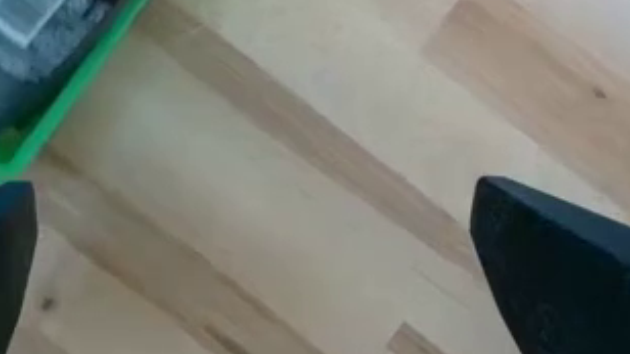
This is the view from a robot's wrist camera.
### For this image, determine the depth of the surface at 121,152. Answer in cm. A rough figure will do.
In camera coordinates, the surface at 121,152 has a depth of 25 cm.

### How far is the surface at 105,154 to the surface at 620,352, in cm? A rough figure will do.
A straight line from the surface at 105,154 to the surface at 620,352 would be 20 cm long.

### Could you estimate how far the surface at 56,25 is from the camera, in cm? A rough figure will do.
Measured from the camera, the surface at 56,25 is 18 cm away.

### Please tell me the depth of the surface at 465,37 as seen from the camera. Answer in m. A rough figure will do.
In camera coordinates, the surface at 465,37 has a depth of 0.28 m.

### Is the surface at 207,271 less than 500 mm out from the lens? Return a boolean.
true

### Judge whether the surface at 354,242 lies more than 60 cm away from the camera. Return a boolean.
false

